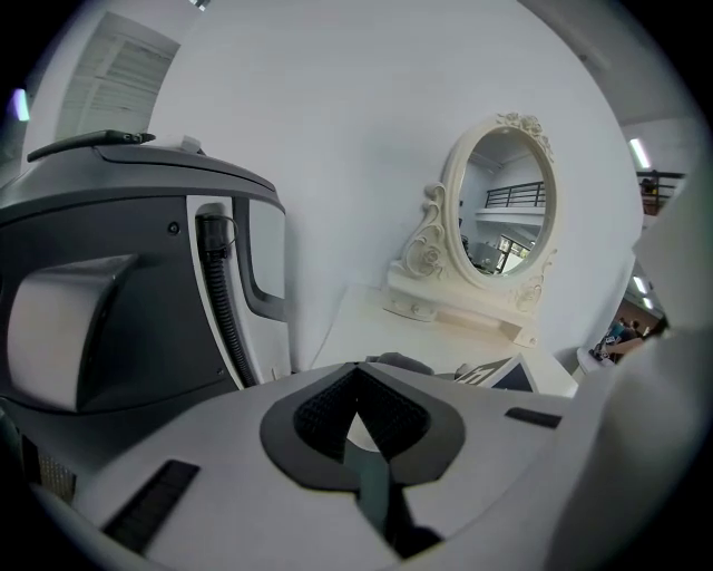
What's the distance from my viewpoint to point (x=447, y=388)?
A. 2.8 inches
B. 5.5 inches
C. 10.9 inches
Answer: A
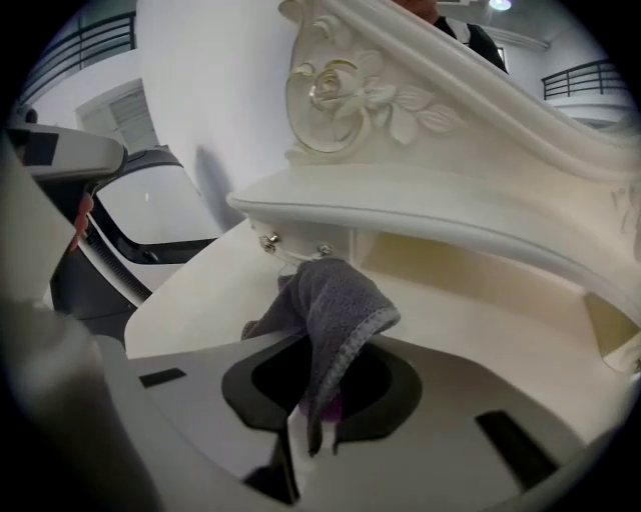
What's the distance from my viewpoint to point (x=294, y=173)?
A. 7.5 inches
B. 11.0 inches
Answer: A
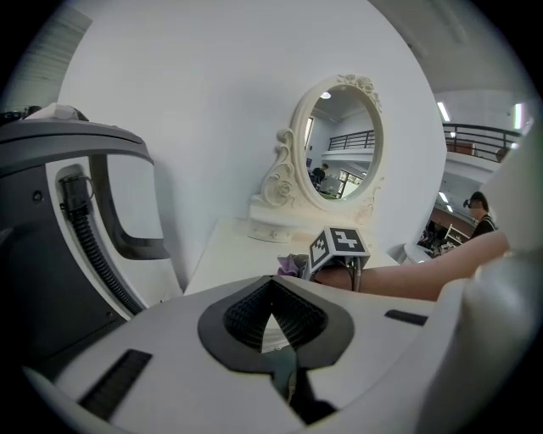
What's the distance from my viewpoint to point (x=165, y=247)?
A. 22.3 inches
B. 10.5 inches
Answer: A
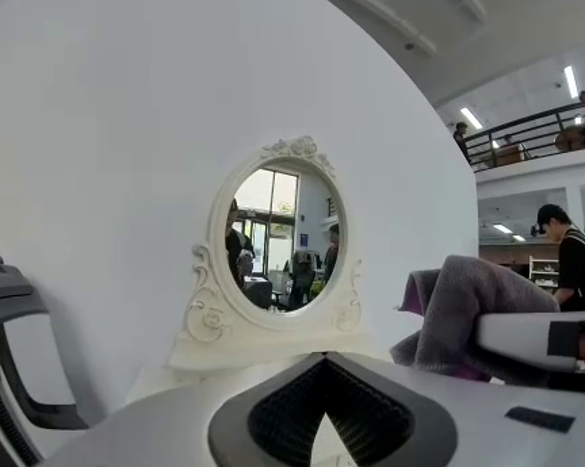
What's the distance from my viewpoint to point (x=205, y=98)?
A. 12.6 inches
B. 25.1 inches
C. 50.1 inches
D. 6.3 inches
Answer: B
